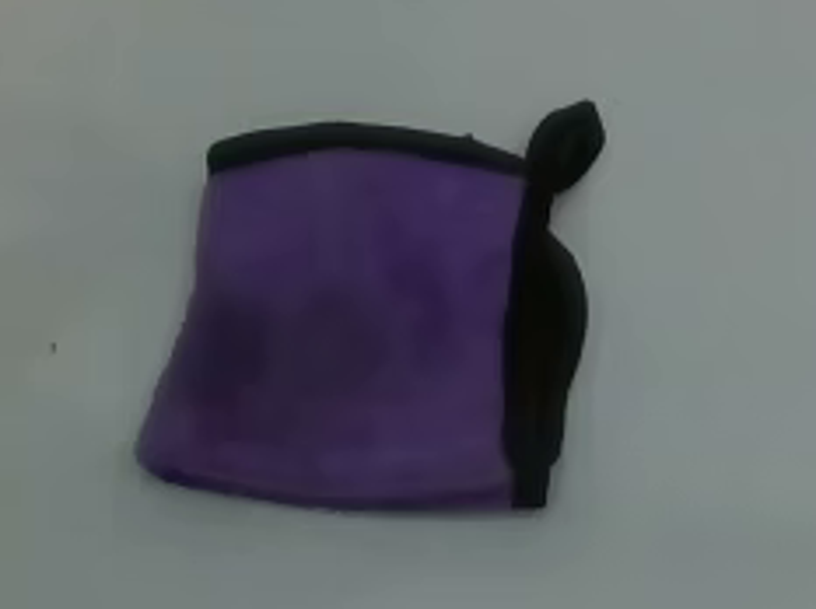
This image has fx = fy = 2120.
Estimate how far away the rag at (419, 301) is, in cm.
59.5
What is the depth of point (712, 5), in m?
0.632
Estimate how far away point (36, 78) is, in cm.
63.8
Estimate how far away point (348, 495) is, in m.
0.566
